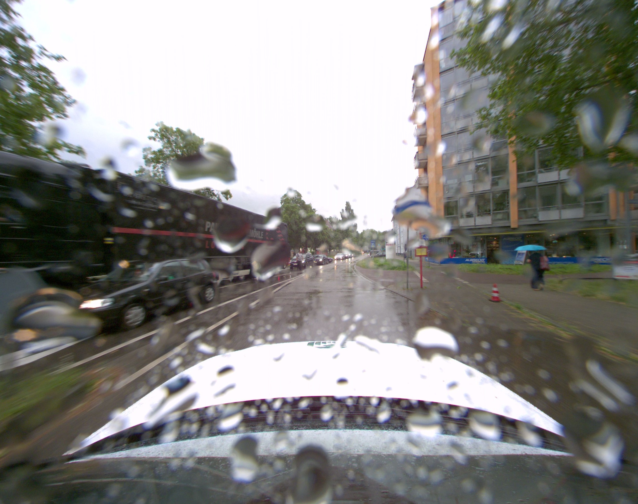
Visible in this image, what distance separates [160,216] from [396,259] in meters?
8.96

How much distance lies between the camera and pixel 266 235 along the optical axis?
16.2 meters

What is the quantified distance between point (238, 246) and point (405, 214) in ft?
29.1

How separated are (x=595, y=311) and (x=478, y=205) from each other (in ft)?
57.6

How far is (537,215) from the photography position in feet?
57.8

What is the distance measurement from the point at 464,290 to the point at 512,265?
33.1 ft

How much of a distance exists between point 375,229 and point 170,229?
7.65 meters

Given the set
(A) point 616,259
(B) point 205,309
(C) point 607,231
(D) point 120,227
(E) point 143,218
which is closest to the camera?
(B) point 205,309

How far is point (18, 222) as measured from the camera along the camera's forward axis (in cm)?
525

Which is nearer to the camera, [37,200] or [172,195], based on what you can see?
[37,200]

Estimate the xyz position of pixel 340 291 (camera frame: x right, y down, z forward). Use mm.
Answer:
(659, 1592, 9431)

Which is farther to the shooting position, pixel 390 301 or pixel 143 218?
pixel 390 301

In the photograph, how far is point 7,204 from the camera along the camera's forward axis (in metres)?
5.24

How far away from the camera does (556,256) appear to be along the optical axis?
58.6 feet

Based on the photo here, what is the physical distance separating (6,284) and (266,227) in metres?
11.9

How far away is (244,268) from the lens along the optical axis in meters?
14.5

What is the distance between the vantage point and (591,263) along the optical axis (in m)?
14.5

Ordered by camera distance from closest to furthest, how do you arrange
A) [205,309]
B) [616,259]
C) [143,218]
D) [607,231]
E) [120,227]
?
[205,309] → [120,227] → [143,218] → [616,259] → [607,231]

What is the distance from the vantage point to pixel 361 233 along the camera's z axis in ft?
32.9

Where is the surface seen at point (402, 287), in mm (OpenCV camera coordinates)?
(3268, 1504, 9888)

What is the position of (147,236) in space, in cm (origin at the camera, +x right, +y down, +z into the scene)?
(-567, -46, 771)

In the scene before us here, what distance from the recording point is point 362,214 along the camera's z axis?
32.7ft

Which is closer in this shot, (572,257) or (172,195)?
(172,195)
